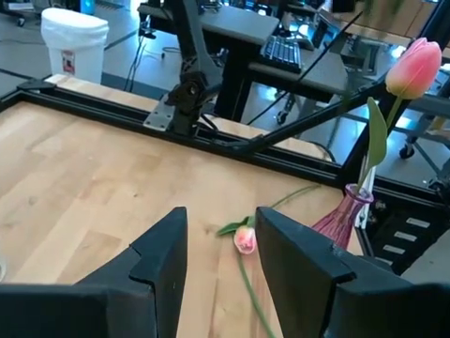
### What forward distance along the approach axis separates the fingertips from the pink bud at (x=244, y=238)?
31.4 cm

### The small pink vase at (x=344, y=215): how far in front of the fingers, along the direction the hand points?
25.5 cm

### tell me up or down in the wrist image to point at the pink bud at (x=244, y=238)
down

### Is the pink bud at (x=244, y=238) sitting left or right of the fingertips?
right

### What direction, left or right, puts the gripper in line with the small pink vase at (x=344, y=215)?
right

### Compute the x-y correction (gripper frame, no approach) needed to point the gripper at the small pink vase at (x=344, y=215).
right 18.6 cm, then down 13.2 cm

